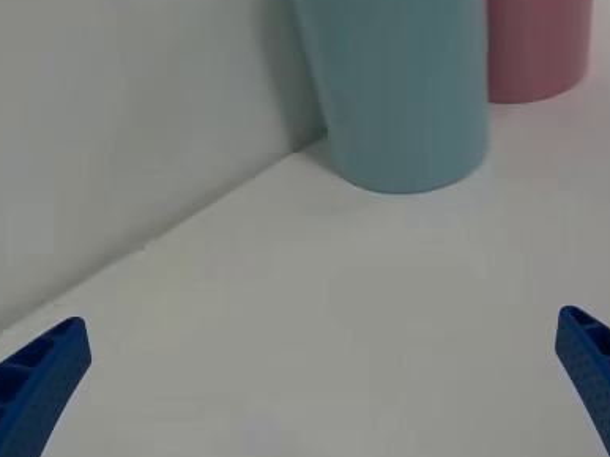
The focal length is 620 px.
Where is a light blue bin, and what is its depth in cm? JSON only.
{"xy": [393, 7], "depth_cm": 43.7}
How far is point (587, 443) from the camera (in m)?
0.331
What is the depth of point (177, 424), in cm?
40.0
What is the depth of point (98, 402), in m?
0.428
